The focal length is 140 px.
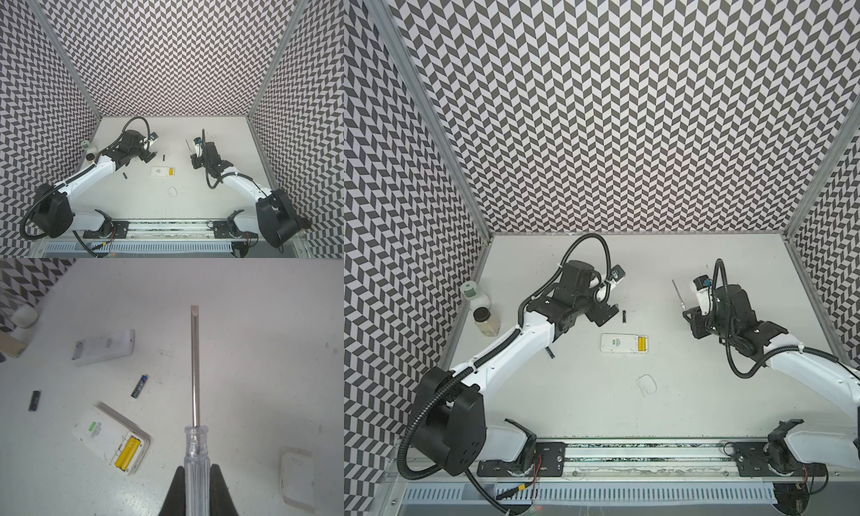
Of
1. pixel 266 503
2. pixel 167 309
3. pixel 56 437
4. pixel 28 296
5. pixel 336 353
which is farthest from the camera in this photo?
pixel 28 296

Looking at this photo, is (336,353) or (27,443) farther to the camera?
(27,443)

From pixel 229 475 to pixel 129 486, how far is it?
5.69 inches

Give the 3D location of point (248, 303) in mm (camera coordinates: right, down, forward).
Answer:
(152, -154, 271)

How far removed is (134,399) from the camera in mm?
271

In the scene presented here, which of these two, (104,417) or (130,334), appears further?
(130,334)

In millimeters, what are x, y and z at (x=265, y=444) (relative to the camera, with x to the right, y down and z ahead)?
(124, 72, 174)

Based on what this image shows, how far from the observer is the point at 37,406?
1.132ft

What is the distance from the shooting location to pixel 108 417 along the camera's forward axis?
0.27 meters

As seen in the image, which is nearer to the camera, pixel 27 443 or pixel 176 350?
pixel 176 350

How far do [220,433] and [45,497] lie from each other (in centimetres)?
29.6

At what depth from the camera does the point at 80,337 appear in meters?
0.40

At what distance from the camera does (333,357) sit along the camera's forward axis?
0.604ft

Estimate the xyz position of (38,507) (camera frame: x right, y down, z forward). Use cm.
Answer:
(-20.9, 17.9, 25.3)

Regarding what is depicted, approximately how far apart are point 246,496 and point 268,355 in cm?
19.6

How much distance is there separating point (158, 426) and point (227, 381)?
0.13m

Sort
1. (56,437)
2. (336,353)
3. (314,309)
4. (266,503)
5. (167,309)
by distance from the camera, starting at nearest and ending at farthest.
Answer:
(266,503), (336,353), (314,309), (56,437), (167,309)

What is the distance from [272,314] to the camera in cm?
24.5

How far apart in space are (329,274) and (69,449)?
55.9 cm

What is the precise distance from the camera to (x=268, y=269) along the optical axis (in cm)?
28.9

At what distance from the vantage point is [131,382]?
28.9 cm

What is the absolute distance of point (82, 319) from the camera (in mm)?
428

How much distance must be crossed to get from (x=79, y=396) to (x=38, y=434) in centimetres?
10.0
